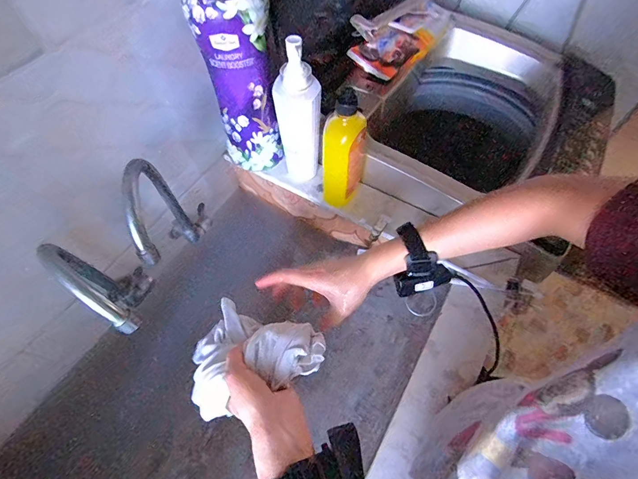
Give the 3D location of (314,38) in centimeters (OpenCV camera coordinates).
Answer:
(-0.9, -41.3, 70.5)

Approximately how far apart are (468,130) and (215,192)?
67.6 cm

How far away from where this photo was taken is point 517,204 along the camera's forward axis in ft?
1.200

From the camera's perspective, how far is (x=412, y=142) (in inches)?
38.30

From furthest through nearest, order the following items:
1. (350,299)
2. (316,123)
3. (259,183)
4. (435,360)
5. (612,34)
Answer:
(612,34), (259,183), (316,123), (435,360), (350,299)

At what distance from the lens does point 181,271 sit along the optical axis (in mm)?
652

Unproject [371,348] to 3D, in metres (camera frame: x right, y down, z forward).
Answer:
(0.082, 0.171, 0.541)

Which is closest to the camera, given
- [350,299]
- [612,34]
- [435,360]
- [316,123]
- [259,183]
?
[350,299]

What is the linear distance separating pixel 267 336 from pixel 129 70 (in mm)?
383

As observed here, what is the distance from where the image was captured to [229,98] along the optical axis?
530 mm

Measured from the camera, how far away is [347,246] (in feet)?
2.332

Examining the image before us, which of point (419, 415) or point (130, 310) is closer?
point (419, 415)

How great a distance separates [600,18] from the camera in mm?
855

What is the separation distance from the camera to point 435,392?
457 millimetres

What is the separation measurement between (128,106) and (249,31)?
0.193 meters

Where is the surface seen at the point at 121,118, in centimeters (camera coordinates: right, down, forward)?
(-26.8, -16.4, 46.7)

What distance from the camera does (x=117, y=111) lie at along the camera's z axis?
0.457 meters

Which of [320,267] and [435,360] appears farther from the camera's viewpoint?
[435,360]

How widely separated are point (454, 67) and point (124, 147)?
0.775m

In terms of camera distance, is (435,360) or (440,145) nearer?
(435,360)

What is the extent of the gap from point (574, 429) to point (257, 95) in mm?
532

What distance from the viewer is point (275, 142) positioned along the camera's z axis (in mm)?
619

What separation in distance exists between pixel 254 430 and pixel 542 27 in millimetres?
1214
